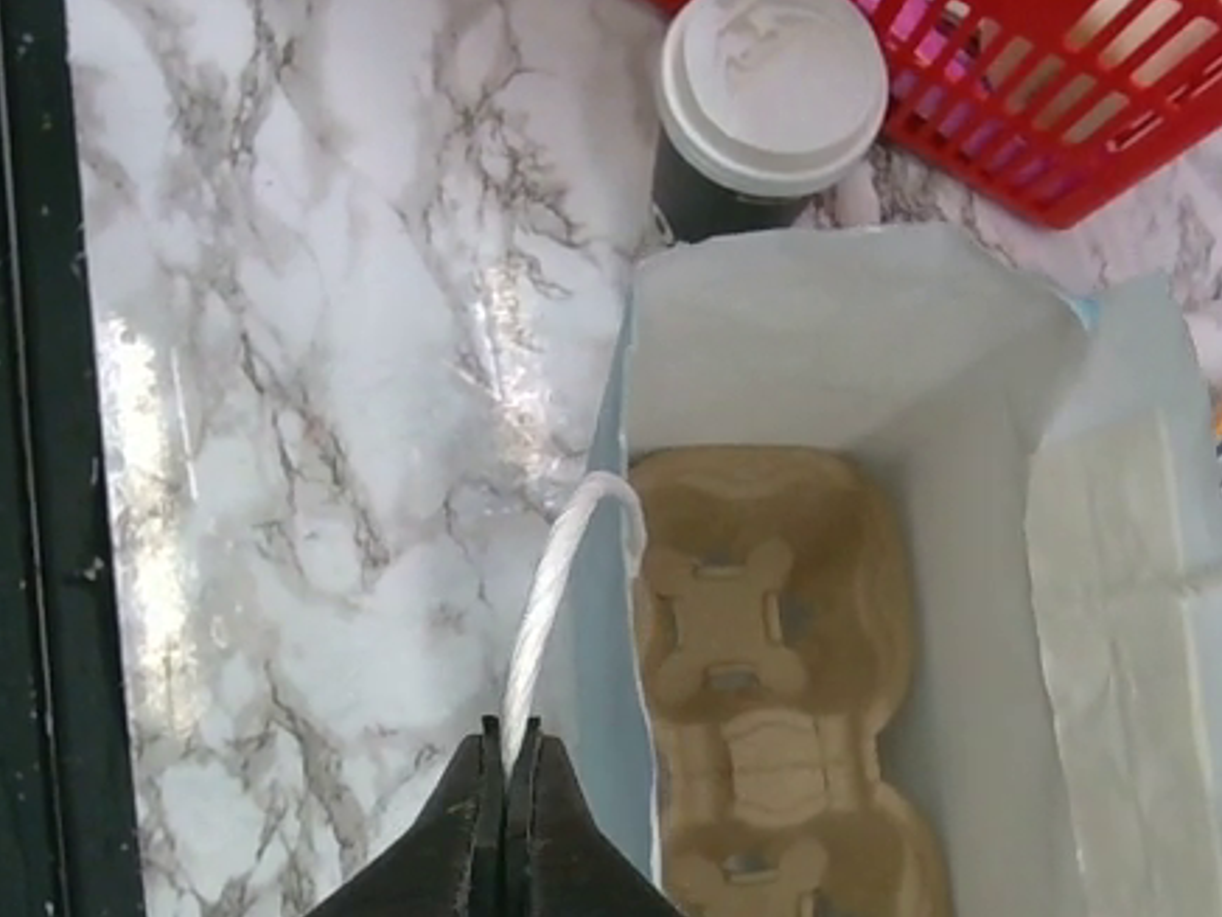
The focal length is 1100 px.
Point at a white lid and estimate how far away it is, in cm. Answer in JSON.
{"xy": [769, 88], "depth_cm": 41.4}
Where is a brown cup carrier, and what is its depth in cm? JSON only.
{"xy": [774, 621], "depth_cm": 40.5}
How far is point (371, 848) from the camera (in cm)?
46.9
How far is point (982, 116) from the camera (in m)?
0.485
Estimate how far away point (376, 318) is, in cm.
50.8
